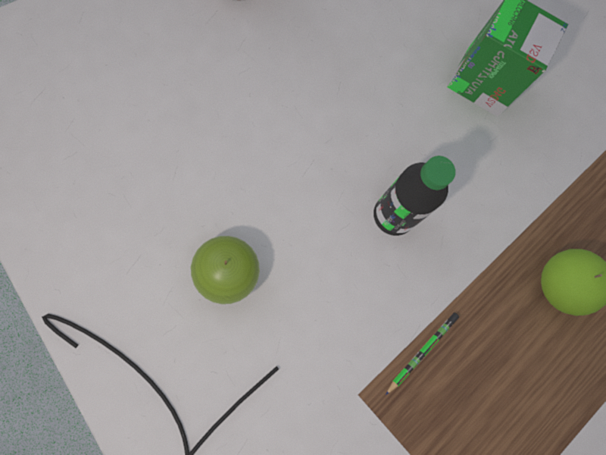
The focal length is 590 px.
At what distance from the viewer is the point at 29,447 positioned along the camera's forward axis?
1227 millimetres

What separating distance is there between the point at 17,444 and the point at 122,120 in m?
0.875

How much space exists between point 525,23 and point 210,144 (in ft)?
1.250

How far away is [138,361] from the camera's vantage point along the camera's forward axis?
62.4 cm

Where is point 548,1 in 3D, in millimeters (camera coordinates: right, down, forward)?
(340, -313, 815)

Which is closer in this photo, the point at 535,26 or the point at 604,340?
the point at 535,26

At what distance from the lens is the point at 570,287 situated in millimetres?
646

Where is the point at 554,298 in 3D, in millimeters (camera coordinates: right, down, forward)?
(283, 80, 662)

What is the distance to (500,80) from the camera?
0.696m

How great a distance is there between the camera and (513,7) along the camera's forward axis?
658mm

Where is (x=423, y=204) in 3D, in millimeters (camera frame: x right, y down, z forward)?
(120, -23, 588)

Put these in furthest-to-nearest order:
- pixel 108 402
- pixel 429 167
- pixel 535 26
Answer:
pixel 535 26 → pixel 108 402 → pixel 429 167

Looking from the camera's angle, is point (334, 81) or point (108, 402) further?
point (334, 81)

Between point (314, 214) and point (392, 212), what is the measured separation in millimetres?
99

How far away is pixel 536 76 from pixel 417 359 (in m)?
0.343

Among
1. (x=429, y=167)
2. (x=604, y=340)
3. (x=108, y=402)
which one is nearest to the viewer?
(x=429, y=167)

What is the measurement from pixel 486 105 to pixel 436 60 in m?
0.088

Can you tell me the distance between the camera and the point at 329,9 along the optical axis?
2.508 feet

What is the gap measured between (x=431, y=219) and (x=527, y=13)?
25.4 centimetres

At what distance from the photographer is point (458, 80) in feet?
2.405

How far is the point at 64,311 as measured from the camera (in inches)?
24.69

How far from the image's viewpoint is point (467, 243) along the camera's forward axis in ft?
2.323
